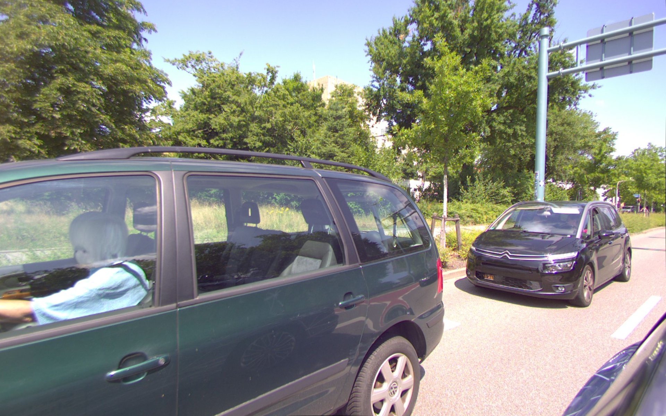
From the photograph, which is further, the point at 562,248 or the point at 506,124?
the point at 506,124

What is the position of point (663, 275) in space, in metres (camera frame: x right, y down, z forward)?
(7.31, 1.50, 7.53)

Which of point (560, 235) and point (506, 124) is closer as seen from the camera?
point (560, 235)

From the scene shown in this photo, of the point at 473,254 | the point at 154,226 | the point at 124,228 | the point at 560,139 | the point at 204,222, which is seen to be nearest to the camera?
the point at 124,228

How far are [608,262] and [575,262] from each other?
1.31 meters

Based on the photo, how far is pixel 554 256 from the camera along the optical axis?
5.07m

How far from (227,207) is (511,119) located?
2630 cm

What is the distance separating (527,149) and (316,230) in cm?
3587

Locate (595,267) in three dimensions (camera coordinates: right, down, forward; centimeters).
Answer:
(422, 97, 544)

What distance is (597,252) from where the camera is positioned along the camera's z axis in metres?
5.57

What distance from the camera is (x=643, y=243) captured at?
14.0 meters

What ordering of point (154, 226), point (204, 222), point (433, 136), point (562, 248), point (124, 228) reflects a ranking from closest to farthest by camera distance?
point (124, 228), point (204, 222), point (154, 226), point (562, 248), point (433, 136)

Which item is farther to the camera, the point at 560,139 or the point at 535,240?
the point at 560,139

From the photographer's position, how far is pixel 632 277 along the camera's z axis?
6968 millimetres

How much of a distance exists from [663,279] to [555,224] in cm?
219

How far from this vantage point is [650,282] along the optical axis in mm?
6799

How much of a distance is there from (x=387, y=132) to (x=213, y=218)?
7.96 meters

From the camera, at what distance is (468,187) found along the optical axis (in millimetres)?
25548

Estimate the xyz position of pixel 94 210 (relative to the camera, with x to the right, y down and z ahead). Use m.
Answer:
(-1.04, 0.03, 1.54)

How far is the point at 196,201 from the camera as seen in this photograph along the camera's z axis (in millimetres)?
1682

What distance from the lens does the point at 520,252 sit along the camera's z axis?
5.41 meters

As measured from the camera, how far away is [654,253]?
36.4ft

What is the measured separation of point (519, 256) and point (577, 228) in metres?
1.49
